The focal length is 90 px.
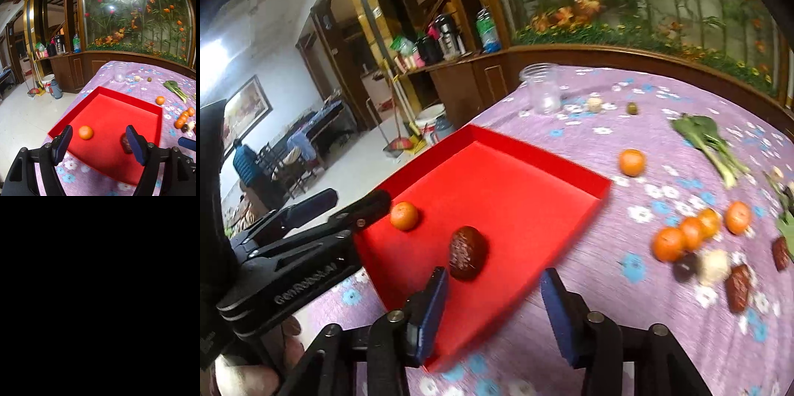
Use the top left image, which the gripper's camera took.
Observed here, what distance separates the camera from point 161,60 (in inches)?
40.12

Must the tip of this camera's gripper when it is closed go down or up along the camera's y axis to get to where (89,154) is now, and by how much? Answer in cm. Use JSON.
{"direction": "down", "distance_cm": 8.6}

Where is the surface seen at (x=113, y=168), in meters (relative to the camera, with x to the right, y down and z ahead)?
(0.032, 0.146, 0.149)

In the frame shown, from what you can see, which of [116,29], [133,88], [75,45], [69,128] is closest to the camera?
[69,128]

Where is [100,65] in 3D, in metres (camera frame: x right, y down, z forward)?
(0.038, -0.502, 1.387)

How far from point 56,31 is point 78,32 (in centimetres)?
66.7

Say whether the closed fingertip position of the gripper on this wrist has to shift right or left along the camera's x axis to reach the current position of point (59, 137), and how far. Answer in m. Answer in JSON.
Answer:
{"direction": "left", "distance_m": 0.045}

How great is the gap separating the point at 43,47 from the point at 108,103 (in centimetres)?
176.8

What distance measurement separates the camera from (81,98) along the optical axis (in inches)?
13.35

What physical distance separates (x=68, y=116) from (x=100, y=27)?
1.395m

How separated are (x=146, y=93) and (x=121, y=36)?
1.108 metres

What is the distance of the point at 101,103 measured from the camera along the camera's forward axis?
30.9 cm

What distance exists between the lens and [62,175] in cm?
13.4

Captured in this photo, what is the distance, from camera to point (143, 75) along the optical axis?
48.8cm

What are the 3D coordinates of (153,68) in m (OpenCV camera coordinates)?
(0.418, -0.231, 0.586)

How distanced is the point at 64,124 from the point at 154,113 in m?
0.275

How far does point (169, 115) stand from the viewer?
0.810 feet

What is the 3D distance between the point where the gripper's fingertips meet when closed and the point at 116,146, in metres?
0.104

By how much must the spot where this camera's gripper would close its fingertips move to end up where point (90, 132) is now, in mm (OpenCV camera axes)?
(-19, 38, 71)

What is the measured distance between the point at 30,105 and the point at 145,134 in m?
1.968

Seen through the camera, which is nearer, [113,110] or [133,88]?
[113,110]

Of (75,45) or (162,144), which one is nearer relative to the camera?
(162,144)

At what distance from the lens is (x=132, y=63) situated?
64.0 cm

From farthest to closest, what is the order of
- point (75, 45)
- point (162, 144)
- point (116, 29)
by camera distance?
point (75, 45) → point (116, 29) → point (162, 144)

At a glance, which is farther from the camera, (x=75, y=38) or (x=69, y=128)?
(x=75, y=38)

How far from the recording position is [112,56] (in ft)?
4.050

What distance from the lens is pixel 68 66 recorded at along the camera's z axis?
1374 millimetres
